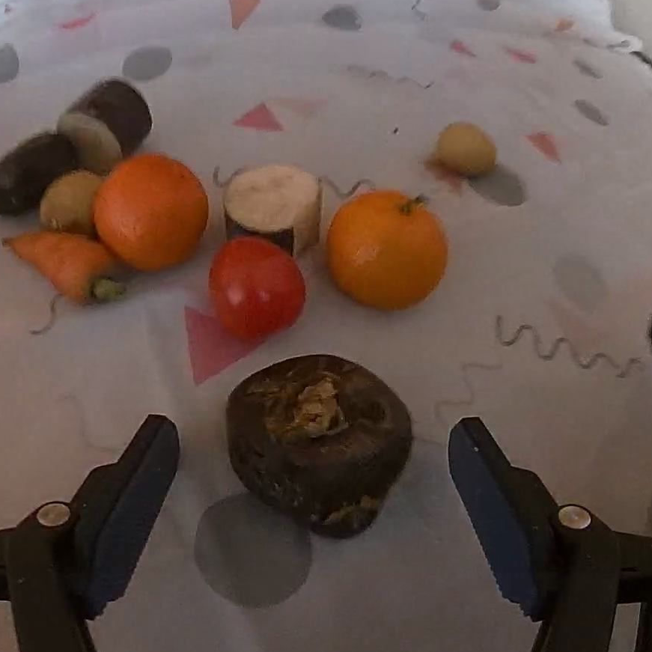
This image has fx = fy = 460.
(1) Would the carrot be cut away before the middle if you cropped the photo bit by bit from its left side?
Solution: yes
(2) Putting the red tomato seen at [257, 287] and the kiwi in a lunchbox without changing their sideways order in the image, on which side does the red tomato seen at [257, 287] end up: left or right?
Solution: right
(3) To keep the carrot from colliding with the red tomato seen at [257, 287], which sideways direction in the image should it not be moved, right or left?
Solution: right
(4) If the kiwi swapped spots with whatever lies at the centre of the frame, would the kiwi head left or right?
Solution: right
